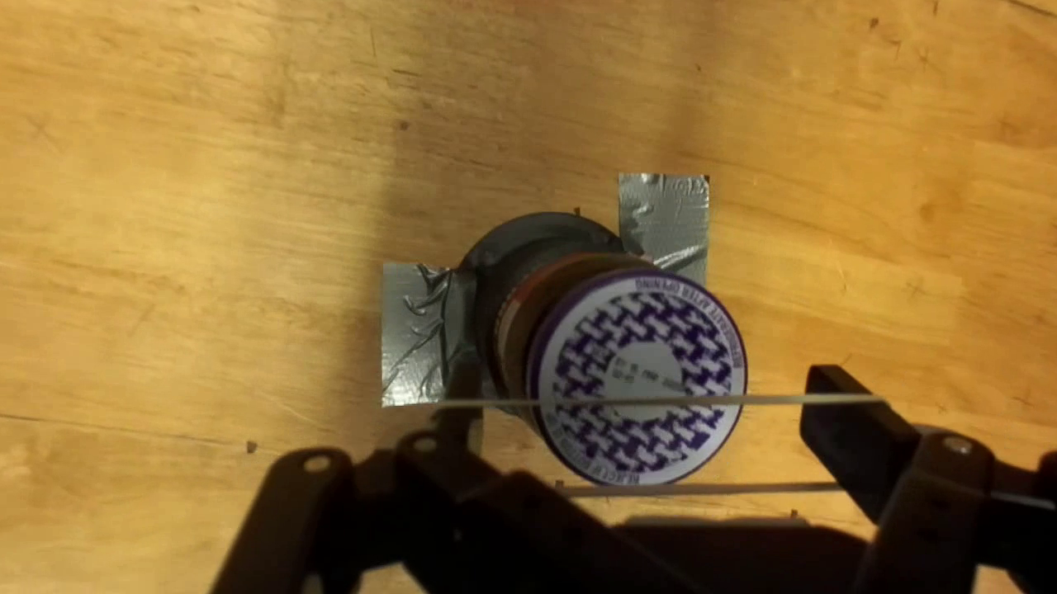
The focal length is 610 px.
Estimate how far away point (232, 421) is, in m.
0.286
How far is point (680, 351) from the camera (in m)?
0.177
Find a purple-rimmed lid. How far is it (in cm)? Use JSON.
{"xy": [637, 337], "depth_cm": 17.4}
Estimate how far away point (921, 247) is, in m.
0.342
